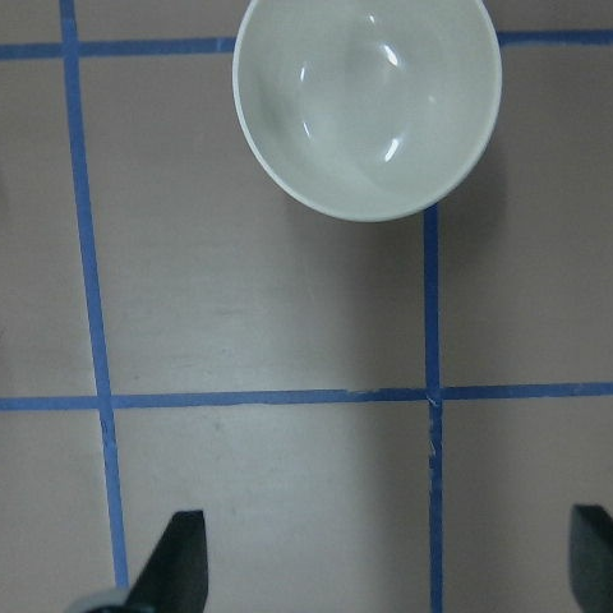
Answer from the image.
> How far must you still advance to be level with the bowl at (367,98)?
0.258 meters
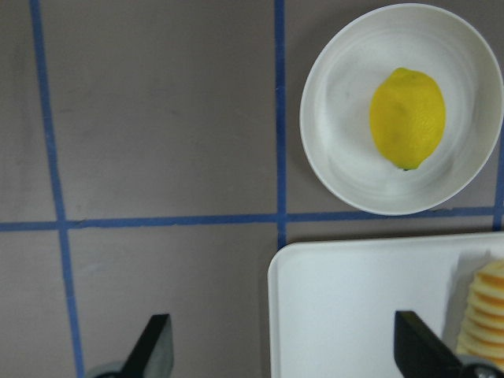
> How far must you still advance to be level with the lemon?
0.166 meters
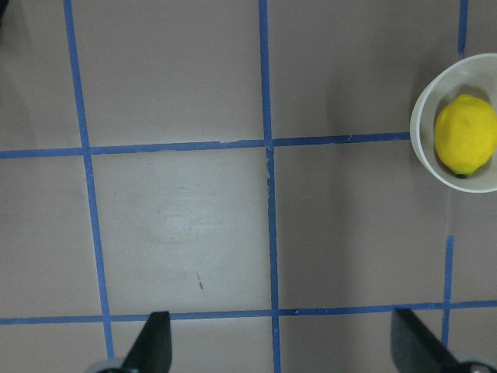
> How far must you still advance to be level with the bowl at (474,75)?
0.289 meters
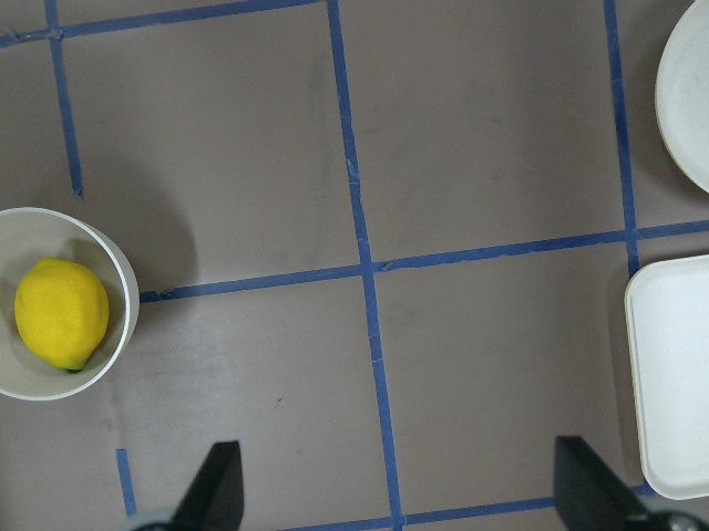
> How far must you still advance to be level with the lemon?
0.245 meters
